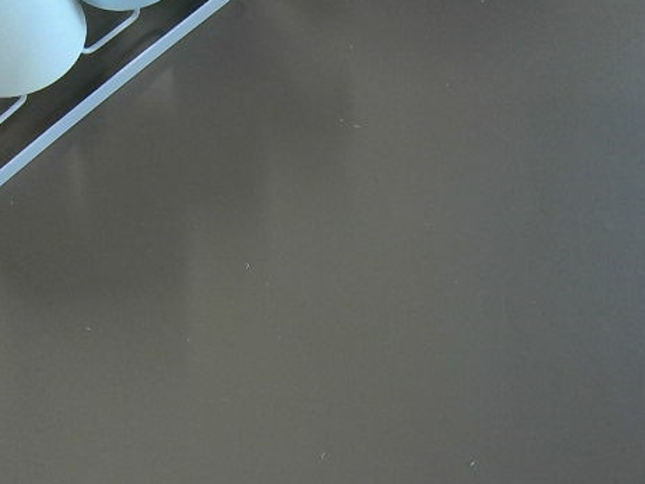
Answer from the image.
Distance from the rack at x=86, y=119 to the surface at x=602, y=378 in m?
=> Around 0.363 metres.
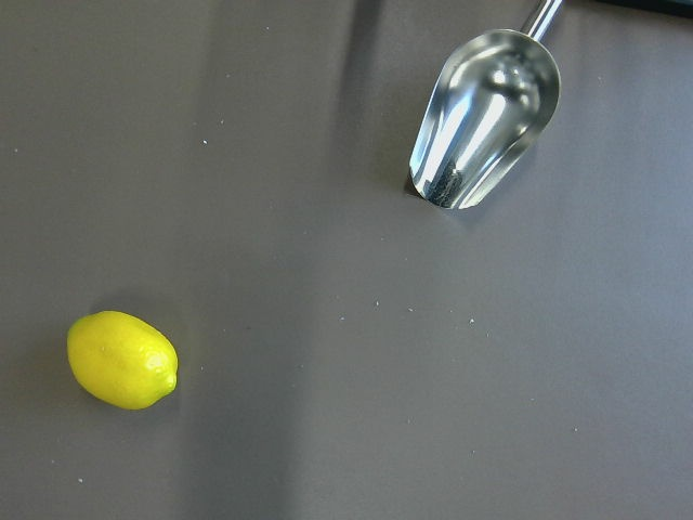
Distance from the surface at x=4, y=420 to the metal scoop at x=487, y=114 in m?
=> Around 0.469 metres.
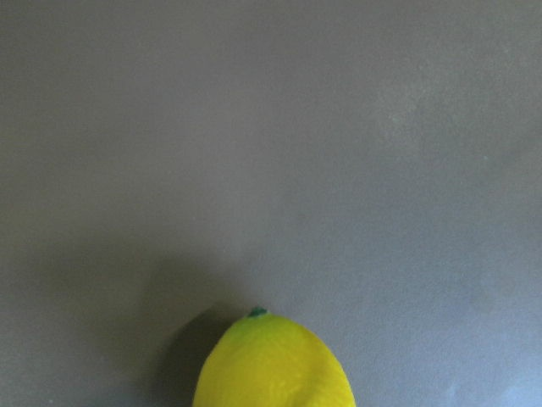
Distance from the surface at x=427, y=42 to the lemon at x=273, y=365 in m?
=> Around 0.161 metres.
